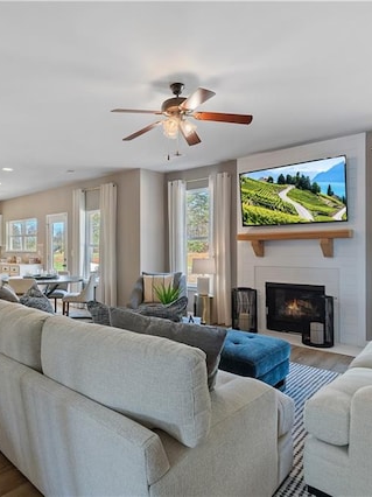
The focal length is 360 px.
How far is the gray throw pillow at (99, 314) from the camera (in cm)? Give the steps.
Endpoints: (98, 301), (98, 324)
Actual size ~ 13.4 cm
Size in the image = 324 - 301 = 23 px
Distance = focal length * actual size / size in the image = 360 * 13.4 / 23 = 209.7 cm
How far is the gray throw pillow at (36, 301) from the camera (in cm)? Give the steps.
Endpoints: (29, 288), (52, 313)
Actual size ~ 29.0 cm
Size in the image = sqrt((52 - 29)**2 + (313 - 288)**2) = 34 px
Distance = focal length * actual size / size in the image = 360 * 29.0 / 34 = 307.1 cm
